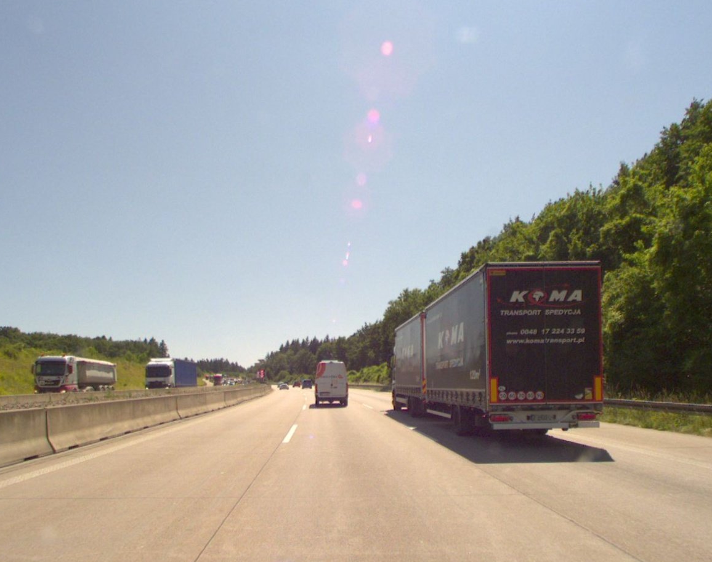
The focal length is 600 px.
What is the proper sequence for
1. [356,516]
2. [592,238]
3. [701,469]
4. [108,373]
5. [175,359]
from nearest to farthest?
[356,516] → [701,469] → [592,238] → [108,373] → [175,359]

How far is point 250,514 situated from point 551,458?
7.06 m

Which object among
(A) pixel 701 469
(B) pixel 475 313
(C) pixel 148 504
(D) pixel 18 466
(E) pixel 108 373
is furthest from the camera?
(E) pixel 108 373

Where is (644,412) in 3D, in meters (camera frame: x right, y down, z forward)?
(9.41, 4.34, 19.77)

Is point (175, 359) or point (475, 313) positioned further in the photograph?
point (175, 359)

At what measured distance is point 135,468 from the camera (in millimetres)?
10282

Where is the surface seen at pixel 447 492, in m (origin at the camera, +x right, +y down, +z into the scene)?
(1.23, 2.85, 7.89)

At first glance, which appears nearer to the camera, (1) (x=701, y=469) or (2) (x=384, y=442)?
(1) (x=701, y=469)

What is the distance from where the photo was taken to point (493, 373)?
12514 millimetres

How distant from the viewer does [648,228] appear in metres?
24.5

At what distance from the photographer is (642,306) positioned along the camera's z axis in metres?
26.1

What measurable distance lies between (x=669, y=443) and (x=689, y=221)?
1296 cm

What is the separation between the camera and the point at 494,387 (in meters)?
12.2

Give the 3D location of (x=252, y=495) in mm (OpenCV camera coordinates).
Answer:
(-1428, 2872, 7719)

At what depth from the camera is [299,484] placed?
8.46 m

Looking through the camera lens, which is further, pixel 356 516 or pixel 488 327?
pixel 488 327

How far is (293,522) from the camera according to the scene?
6.14 metres

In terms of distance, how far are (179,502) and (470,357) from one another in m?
9.10

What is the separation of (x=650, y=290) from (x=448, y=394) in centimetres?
1428

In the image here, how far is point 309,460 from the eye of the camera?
11.3 meters

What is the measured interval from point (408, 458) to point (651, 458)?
4.63 meters

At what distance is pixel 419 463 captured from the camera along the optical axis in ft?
35.4

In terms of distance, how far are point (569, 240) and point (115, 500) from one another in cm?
3440
